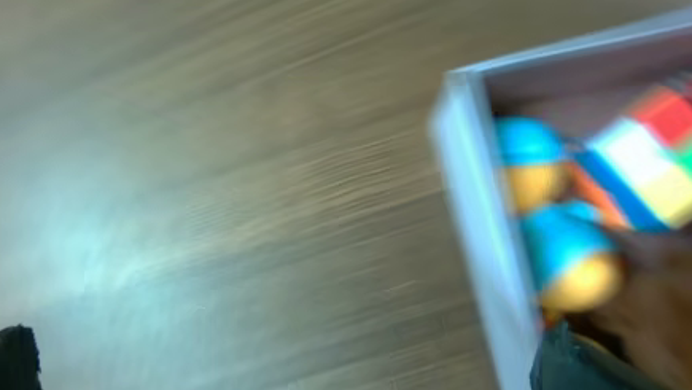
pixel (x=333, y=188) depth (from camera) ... 317 millimetres
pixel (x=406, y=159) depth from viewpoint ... 318 millimetres
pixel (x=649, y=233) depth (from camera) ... 270 millimetres
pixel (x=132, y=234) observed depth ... 319 millimetres
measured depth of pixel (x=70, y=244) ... 321 millimetres
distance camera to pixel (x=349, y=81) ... 325 millimetres
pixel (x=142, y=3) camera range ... 338 millimetres
